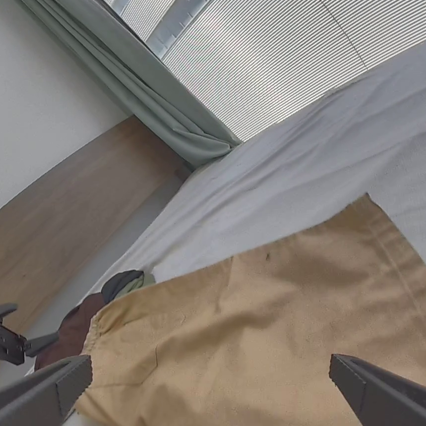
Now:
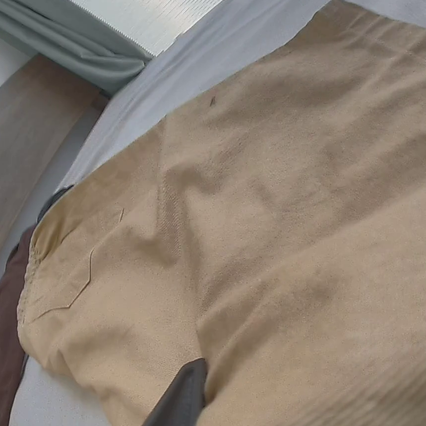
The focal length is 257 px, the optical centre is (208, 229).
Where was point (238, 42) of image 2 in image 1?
[329, 198]
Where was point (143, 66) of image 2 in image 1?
[228, 150]
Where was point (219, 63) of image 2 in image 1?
[306, 218]
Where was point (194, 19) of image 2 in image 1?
[283, 112]
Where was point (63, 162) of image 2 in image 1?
[136, 225]
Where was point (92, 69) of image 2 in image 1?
[181, 142]
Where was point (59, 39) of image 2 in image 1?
[155, 108]
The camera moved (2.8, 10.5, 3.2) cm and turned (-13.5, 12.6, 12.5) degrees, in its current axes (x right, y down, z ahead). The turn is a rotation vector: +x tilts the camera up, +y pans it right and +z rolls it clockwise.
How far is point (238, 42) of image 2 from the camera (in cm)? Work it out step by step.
In image 1: (329, 198)
Lens distortion: too large to triangulate
Depth ≈ 29.9 cm
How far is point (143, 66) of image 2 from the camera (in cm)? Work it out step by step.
In image 1: (228, 150)
Lens distortion: too large to triangulate
Depth ≈ 103.9 cm
